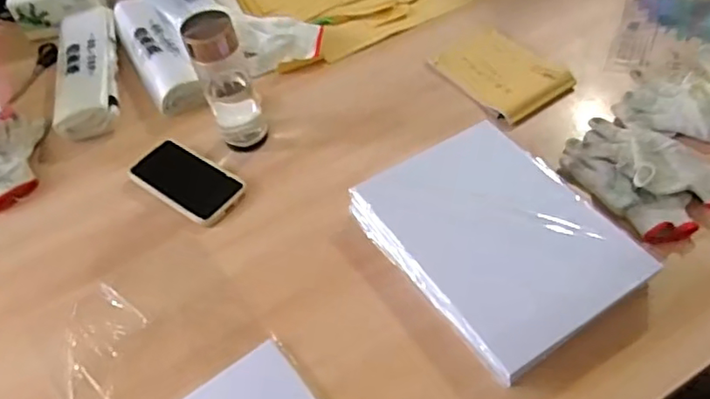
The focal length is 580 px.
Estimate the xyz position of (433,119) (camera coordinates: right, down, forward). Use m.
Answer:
(0.115, -0.115, 0.849)

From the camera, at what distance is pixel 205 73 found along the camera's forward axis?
80.1 centimetres

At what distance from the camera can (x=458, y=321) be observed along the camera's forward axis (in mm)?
615

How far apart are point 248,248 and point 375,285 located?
0.169 metres

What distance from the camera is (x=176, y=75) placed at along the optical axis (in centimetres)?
92.0

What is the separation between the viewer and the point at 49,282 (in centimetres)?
73.9

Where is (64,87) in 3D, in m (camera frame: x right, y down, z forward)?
(-0.440, -0.168, 0.917)

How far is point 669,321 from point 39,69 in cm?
102.9

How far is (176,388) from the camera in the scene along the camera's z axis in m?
0.610

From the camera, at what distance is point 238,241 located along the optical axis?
734mm

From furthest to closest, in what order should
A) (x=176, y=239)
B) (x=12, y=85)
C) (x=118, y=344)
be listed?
(x=12, y=85)
(x=176, y=239)
(x=118, y=344)

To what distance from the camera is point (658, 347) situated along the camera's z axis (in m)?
0.583

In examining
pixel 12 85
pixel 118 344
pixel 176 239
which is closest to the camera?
pixel 118 344

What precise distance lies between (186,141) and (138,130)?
9.8cm

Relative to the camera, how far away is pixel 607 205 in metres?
0.698

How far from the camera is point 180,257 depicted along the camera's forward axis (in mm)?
731

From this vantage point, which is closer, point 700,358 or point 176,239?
point 700,358

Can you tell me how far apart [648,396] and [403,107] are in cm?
50.9

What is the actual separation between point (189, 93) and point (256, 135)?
5.19 inches

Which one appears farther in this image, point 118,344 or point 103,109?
point 103,109

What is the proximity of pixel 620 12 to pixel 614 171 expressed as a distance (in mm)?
361

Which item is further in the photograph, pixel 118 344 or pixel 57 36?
pixel 57 36

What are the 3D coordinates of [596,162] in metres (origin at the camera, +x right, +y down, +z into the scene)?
(0.315, -0.047, 0.748)
